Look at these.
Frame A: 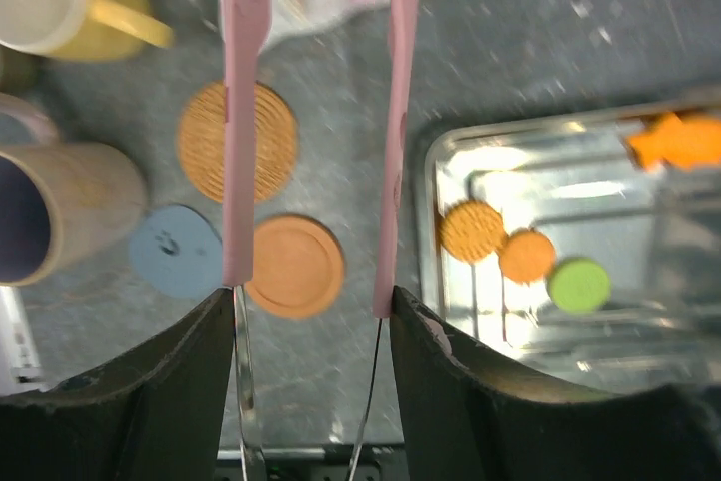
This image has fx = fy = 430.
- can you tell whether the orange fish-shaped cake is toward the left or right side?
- Right
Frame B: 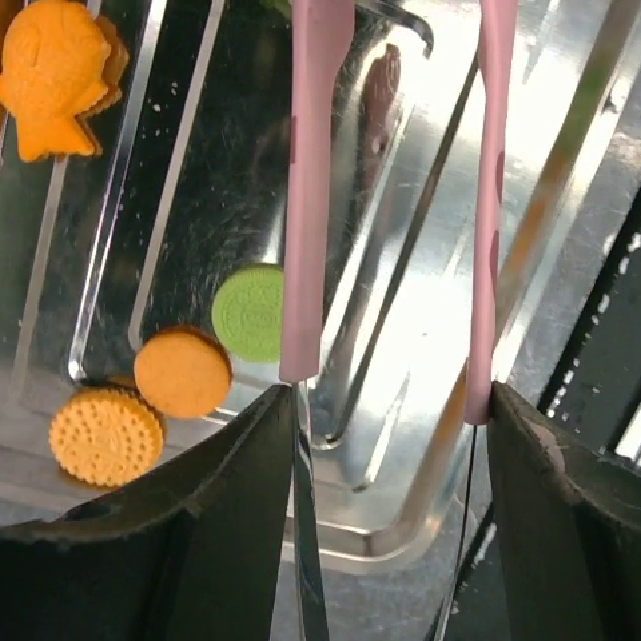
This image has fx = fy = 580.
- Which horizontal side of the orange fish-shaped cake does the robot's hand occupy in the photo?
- Right
